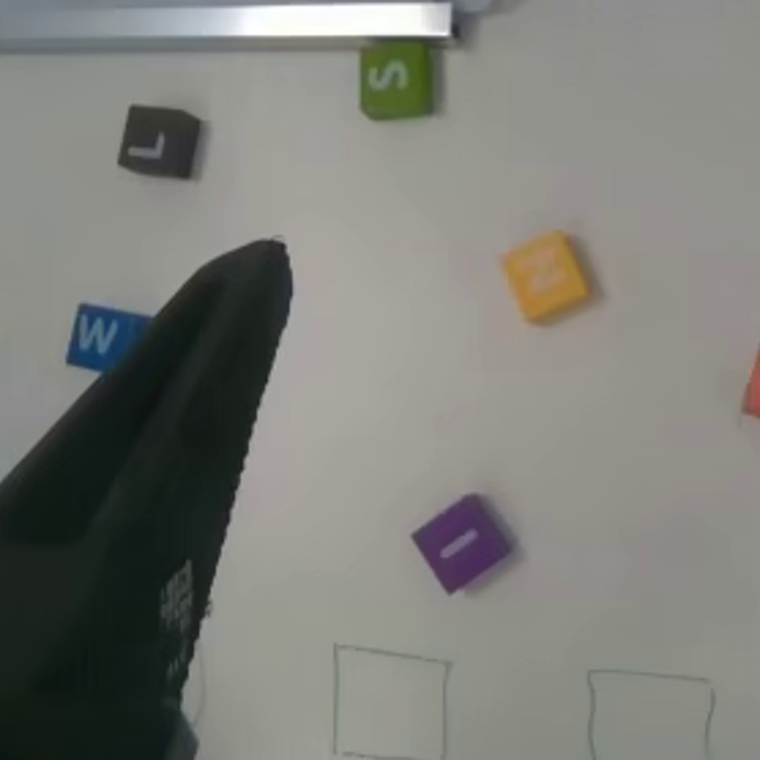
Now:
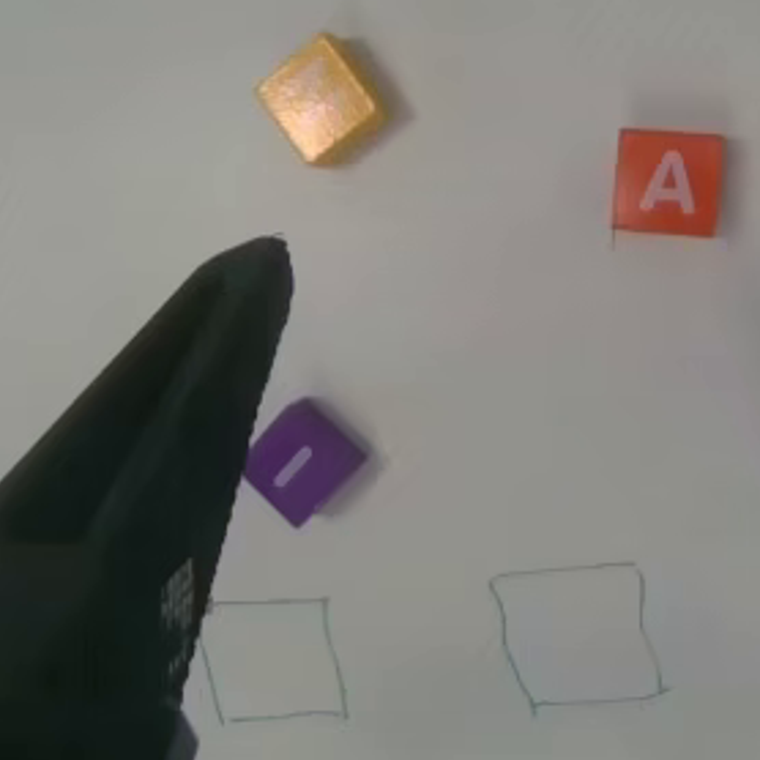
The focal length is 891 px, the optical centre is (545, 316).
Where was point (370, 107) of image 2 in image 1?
[580, 287]
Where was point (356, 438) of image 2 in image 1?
[506, 532]
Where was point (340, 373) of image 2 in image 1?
[508, 479]
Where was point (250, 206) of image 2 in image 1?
[469, 343]
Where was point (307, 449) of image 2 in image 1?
[473, 532]
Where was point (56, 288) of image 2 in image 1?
[301, 370]
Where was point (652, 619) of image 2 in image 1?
[716, 732]
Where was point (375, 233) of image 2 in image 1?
[559, 379]
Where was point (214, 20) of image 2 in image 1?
[475, 204]
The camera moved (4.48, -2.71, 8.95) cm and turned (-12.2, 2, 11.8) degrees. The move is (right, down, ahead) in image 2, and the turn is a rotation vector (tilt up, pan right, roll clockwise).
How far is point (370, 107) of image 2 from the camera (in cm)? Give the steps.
Match in image 1: (580, 287)
Lens distortion: small
Corrected for the turn = (580, 287) rotated by (12.2, -2, -11.8) degrees = (523, 91)
Disparity in x = 523 − 370 = 153 px
Pixels from centre = 523 − 545 = -22 px
Depth = (focal length × move right − pixels from centre × move ahead) / disparity = (891 × 4.48 − (-22) × 8.95) / 153 = (3991.68 − (-196.9)) / 153 = 4188.58 / 153 = 27.4 cm
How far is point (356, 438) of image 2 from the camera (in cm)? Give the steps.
Match in image 1: (506, 532)
Lens distortion: small
Corrected for the turn = (506, 532) rotated by (12.2, -2, -11.8) degrees = (501, 346)
Disparity in x = 501 − 356 = 145 px
Pixels from centre = 501 − 545 = -44 px
Depth = (focal length × move right − pixels from centre × move ahead) / disparity = (891 × 4.48 − (-44) × 8.95) / 145 = (3991.68 − (-393.8)) / 145 = 4385.48 / 145 = 30.2 cm
